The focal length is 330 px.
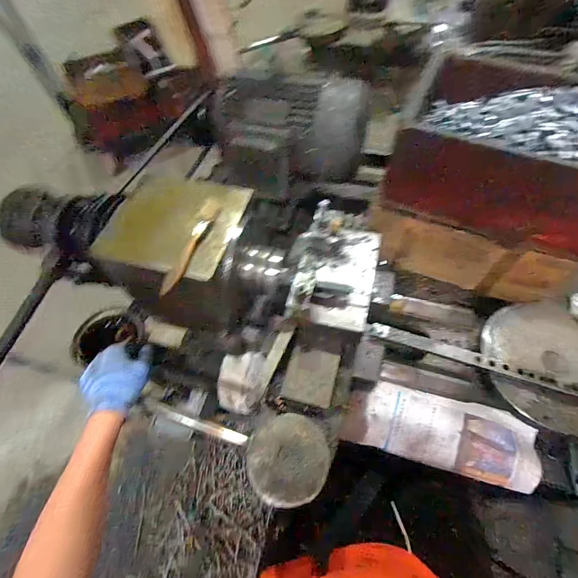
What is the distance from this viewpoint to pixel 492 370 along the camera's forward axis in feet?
1.52

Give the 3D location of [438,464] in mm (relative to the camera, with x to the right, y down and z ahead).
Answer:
(240, 282, 530)

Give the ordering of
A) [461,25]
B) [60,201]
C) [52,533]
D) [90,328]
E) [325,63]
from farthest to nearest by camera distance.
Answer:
[325,63]
[461,25]
[90,328]
[60,201]
[52,533]

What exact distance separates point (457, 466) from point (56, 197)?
0.75 metres

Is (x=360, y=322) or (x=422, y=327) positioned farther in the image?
(x=422, y=327)

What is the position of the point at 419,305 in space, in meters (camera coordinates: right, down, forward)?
(0.220, 0.028, 0.554)

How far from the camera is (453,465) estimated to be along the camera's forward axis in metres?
0.53

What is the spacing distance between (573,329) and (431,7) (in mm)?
1074

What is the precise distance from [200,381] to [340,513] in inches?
13.88

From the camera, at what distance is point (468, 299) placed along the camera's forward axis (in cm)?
68.2

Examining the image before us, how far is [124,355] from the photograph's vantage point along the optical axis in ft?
1.56

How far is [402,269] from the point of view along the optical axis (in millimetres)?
683

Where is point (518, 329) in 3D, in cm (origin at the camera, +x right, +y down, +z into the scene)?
(35.0, 6.2, 50.3)

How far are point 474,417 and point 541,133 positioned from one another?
1.511 feet

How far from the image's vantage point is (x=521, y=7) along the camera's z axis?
89.0 centimetres

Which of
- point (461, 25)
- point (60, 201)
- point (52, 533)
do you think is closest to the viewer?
point (52, 533)

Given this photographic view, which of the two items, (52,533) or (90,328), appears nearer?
(52,533)

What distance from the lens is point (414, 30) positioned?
3.257 ft

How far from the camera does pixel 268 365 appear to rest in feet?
1.52

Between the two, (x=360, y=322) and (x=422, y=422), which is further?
(x=422, y=422)

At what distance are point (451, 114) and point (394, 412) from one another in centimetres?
53.5

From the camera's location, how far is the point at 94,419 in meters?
0.42

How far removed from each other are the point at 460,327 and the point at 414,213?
0.23 m
